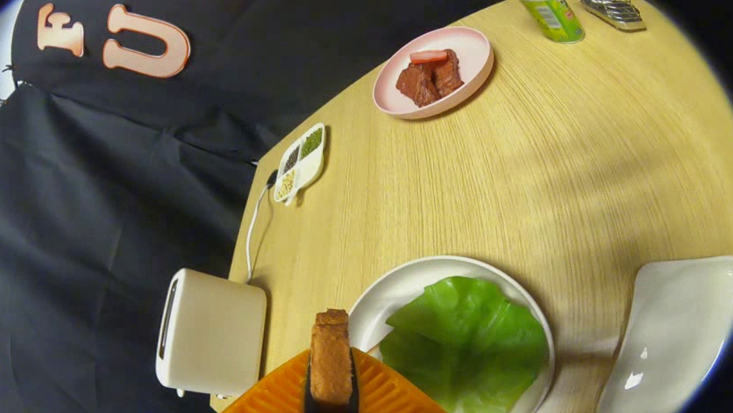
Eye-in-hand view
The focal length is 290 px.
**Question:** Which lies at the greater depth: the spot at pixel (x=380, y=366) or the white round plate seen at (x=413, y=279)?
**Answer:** The farther one is the white round plate seen at (x=413, y=279).

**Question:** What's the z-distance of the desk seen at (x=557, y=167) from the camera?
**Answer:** Looks like 21.0 cm.

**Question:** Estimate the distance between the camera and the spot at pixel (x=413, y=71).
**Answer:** The depth is 36.3 cm.

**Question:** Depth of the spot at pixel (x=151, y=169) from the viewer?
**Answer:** Roughly 86.5 cm from the viewpoint.

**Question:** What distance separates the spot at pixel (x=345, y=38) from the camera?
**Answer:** The camera is 53.1 cm from the spot at pixel (x=345, y=38).

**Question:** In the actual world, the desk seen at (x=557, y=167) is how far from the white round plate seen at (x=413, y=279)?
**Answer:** ~17.0 cm

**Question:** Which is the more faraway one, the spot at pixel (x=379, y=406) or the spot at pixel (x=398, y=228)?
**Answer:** Looks like the spot at pixel (x=398, y=228).

